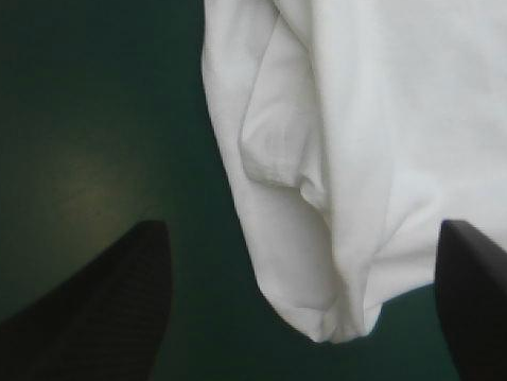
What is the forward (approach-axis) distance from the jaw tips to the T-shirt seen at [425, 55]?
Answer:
approximately 15.7cm
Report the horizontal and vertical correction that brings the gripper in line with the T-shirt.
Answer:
6.2cm to the right, then 0.8cm up
